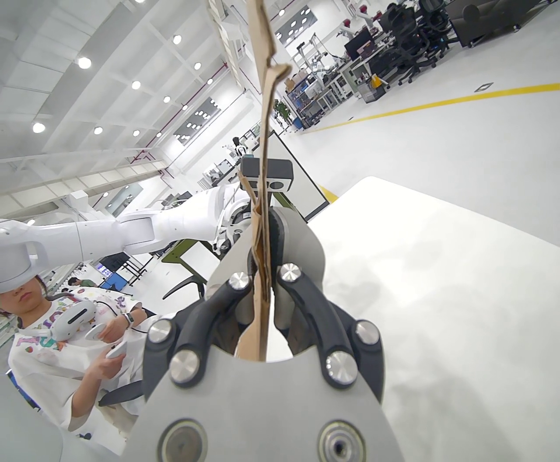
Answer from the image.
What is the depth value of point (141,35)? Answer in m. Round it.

about 3.61 meters

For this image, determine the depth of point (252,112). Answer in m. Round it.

about 5.21 meters

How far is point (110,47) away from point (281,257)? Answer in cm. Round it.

about 540 centimeters

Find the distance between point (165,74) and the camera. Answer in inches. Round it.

about 189 inches

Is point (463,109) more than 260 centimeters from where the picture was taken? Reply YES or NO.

NO

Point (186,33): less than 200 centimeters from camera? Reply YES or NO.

NO

